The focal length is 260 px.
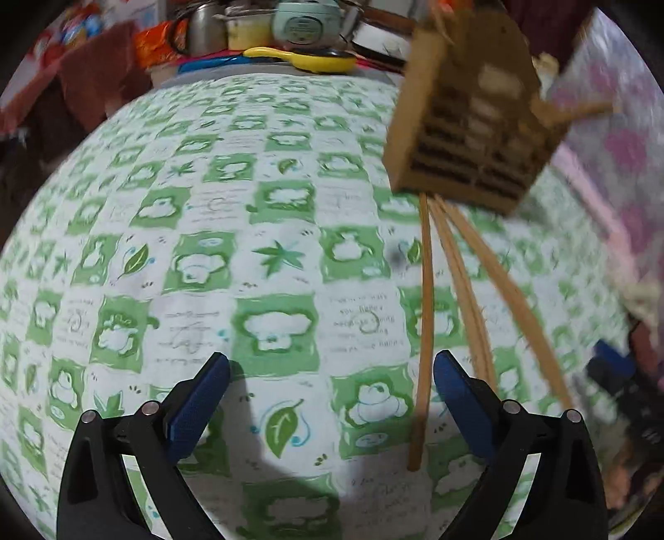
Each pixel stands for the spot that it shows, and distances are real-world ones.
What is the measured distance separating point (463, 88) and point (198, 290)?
211 millimetres

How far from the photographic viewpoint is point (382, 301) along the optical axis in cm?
14.4

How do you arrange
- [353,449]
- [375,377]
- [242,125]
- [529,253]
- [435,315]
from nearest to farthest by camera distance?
[353,449] < [375,377] < [435,315] < [529,253] < [242,125]

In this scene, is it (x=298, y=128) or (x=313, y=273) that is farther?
(x=298, y=128)

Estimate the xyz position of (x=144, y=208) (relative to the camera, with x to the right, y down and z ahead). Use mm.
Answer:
(-146, -58, 151)

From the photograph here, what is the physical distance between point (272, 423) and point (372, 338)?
6.7 centimetres

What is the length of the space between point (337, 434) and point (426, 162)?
19.3 centimetres

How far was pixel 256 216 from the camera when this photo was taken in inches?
6.37

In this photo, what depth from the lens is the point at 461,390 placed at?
85mm

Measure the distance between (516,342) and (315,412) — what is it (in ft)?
0.48

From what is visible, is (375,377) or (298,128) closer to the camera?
(375,377)

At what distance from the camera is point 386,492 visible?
0.298 ft

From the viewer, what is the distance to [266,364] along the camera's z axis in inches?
4.56

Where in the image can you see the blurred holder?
[473,124]

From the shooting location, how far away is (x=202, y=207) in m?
0.16

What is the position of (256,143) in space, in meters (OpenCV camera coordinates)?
(-0.073, -0.134, 0.210)

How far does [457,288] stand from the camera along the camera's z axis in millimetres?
158

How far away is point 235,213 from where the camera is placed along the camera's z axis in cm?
16.0
